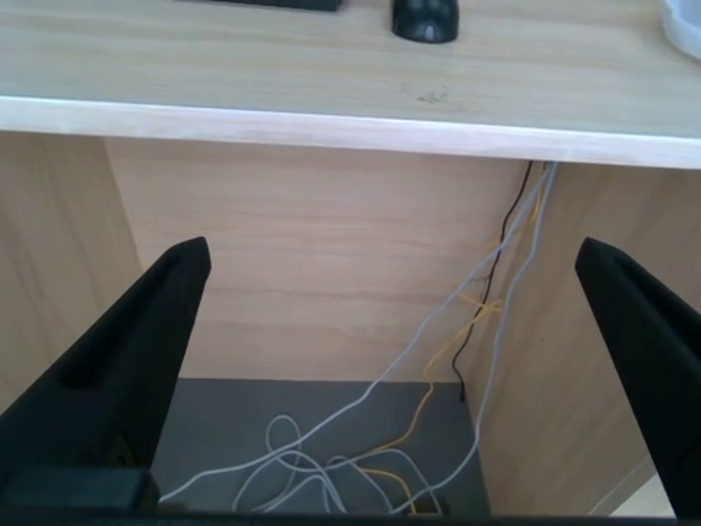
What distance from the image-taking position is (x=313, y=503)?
1.052 metres

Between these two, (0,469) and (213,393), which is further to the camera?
(213,393)

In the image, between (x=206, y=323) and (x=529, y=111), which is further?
(x=206, y=323)

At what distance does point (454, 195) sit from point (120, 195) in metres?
0.579

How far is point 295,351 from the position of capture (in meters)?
1.165

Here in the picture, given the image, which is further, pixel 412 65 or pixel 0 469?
pixel 412 65

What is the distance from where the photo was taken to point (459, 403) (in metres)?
1.200

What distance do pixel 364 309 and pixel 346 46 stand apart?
0.786m

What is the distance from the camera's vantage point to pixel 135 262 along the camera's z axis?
0.919 m

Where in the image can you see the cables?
(469, 333)

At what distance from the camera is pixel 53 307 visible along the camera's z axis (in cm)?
66.2

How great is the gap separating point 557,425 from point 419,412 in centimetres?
44.4

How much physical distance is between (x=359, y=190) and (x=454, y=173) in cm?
16.7

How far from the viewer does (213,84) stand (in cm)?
25.4

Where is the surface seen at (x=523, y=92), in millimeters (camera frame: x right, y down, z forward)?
(100, -97, 278)

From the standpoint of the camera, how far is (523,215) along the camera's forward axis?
87.1 centimetres

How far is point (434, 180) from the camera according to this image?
0.851m

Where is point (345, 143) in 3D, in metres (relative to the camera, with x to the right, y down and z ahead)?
(-0.002, -0.057, 0.237)
